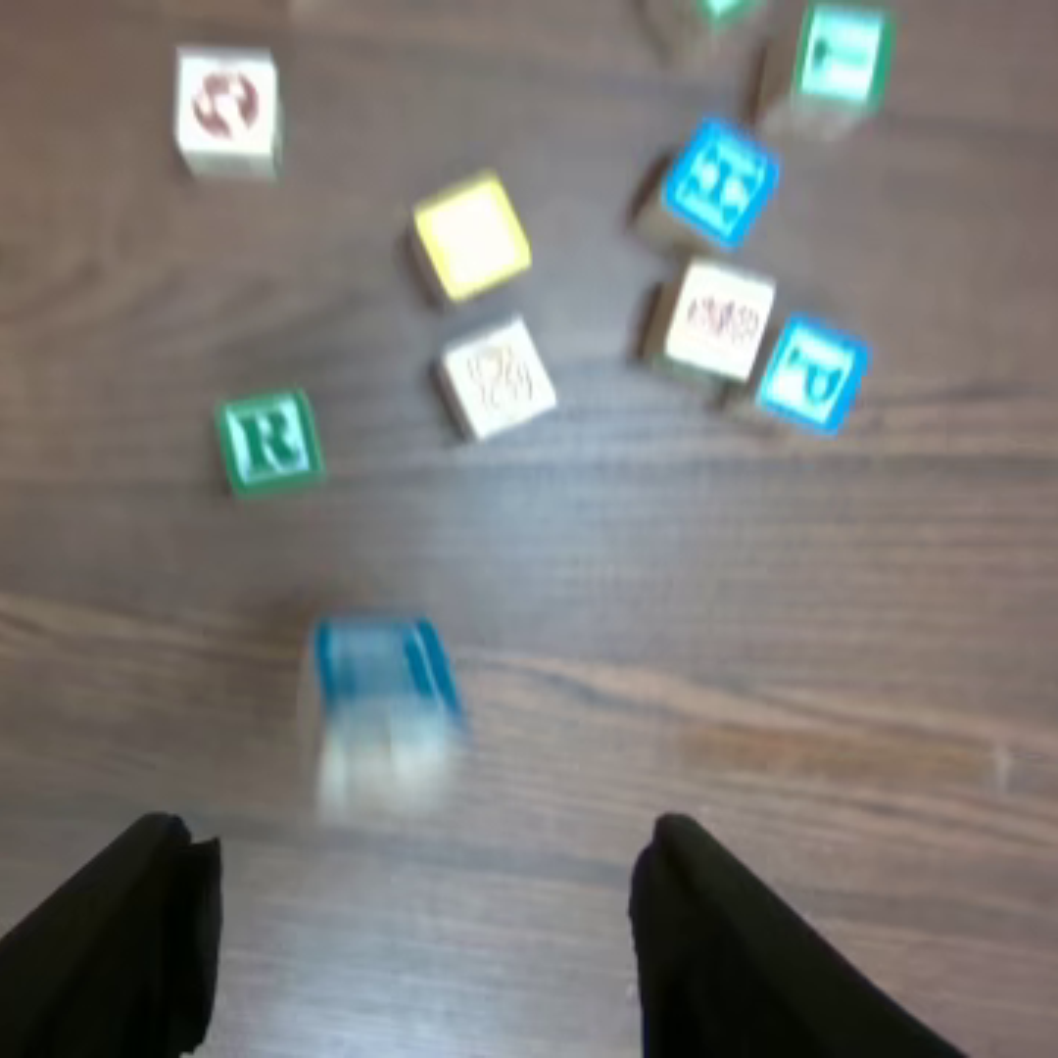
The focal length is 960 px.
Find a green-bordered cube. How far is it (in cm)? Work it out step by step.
Location: (268, 436)
Edges: (260, 395), (279, 490)
Span in the image = √((279 - 260)² + (490 - 395)²) = 97 px
True span ≈ 3.1 cm
Depth = focal length · true span / span in the image = 960 · 3.1 / 97 = 30.7 cm
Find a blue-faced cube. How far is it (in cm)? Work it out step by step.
Location: (818, 362)
Edges: (794, 421), (833, 329)
Span in the image = √((833 - 794)² + (421 - 329)²) = 100 px
True span ≈ 3.2 cm
Depth = focal length · true span / span in the image = 960 · 3.2 / 100 = 30.7 cm
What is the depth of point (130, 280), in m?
0.34
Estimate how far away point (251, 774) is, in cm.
34.6
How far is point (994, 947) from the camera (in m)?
0.36
